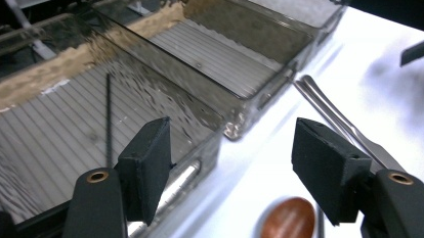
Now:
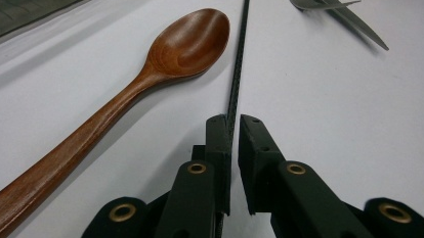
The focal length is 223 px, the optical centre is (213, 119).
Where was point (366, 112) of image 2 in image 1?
out of view
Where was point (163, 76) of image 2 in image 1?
out of view
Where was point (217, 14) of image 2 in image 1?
[306, 205]
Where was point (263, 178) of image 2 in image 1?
on the gripper
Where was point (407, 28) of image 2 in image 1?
out of view
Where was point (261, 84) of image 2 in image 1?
out of view
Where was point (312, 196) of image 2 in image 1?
on the gripper
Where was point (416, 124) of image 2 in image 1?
out of view
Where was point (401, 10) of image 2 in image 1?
out of view
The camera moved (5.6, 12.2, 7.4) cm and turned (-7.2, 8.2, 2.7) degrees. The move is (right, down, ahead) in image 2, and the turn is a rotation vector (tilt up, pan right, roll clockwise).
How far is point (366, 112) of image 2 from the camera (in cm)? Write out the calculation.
Match in image 1: out of view, so can't triangulate
Depth by eye ≈ 15.4 cm
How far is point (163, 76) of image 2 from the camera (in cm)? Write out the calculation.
Match in image 1: out of view, so can't triangulate
Depth by eye ≈ 12.9 cm
